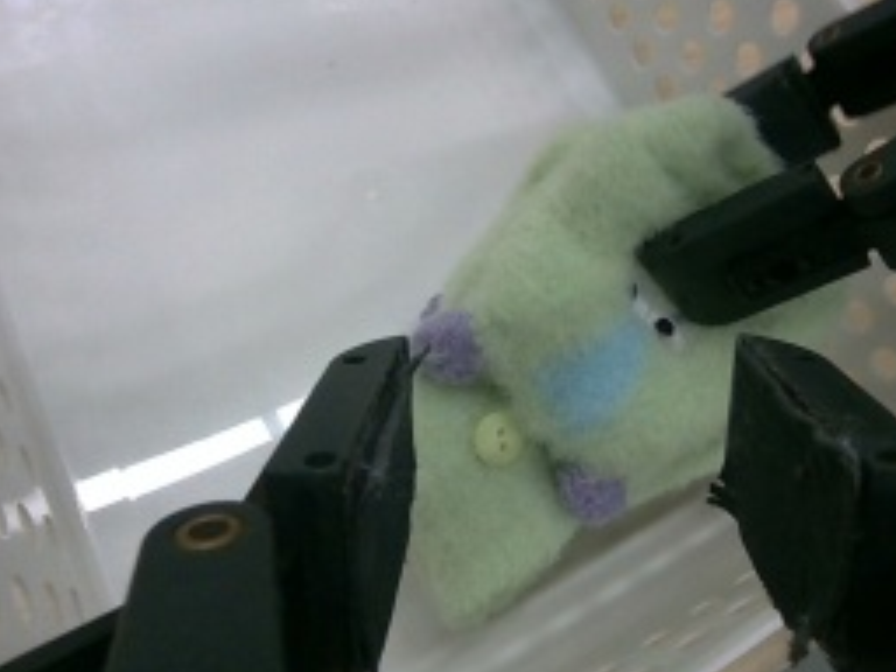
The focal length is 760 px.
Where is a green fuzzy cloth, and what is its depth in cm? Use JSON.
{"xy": [572, 383], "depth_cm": 15.9}
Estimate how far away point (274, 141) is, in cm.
21.3
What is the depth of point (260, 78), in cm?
21.9
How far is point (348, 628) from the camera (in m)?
0.074
